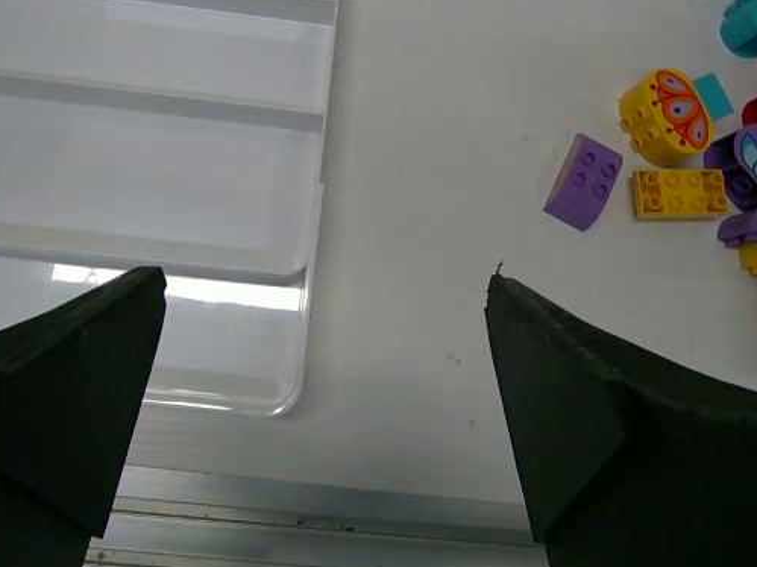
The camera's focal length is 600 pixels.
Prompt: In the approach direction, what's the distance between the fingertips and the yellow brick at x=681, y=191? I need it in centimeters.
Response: 18.8 cm

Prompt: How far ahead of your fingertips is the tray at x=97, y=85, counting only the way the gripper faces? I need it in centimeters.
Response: 21.9 cm

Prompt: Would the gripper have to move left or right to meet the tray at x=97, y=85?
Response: Left

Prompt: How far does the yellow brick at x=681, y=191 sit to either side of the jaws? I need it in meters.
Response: Right 0.231 m

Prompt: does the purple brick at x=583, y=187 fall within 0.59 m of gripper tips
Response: Yes

